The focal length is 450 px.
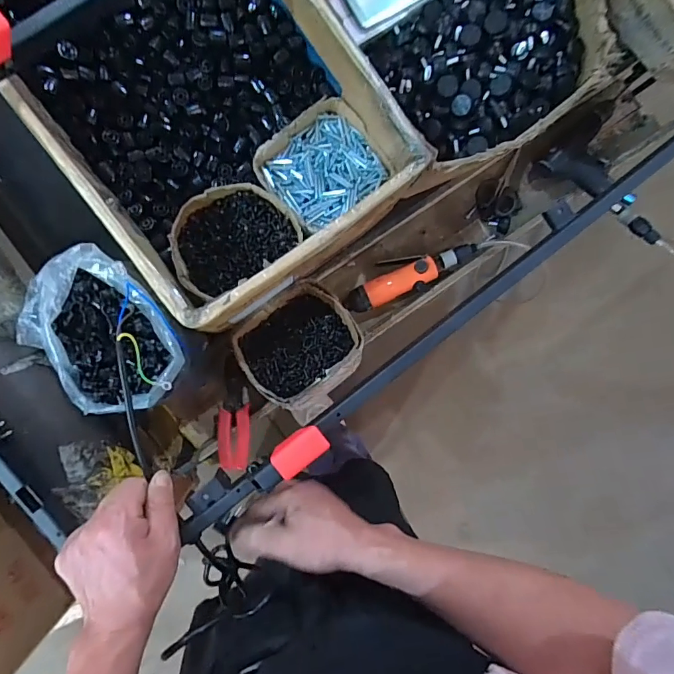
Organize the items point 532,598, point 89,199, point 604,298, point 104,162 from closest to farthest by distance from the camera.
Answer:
point 532,598 → point 89,199 → point 104,162 → point 604,298

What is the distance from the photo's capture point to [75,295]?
0.496 metres

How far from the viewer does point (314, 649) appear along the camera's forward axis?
0.381 metres

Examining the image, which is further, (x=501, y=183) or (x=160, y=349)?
(x=501, y=183)

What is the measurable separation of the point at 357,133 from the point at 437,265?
0.228 meters

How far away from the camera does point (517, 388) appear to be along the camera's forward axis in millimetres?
1661

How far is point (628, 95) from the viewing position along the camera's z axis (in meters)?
0.806

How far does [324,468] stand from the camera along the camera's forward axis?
45.55 inches

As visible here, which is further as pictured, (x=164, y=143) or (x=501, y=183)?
(x=501, y=183)

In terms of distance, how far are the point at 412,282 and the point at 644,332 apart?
0.873 metres

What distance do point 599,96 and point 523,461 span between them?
1.284 m

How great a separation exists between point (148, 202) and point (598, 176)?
72.2cm

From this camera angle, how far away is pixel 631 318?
4.095ft

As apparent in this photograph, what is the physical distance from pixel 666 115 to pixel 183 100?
826 millimetres

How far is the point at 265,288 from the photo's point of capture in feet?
1.721

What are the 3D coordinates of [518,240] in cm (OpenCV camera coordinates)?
(29.6, -15.8, 73.9)

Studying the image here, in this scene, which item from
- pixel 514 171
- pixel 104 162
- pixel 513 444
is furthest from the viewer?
pixel 513 444

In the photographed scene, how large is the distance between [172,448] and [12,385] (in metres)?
0.267

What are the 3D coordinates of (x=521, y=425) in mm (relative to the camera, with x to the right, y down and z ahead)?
(681, 327, 1669)

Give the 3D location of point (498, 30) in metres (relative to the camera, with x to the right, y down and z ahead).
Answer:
(0.219, -0.416, 0.615)

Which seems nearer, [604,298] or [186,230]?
[186,230]

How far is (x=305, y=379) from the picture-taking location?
64.6cm

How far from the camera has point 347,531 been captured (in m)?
0.438
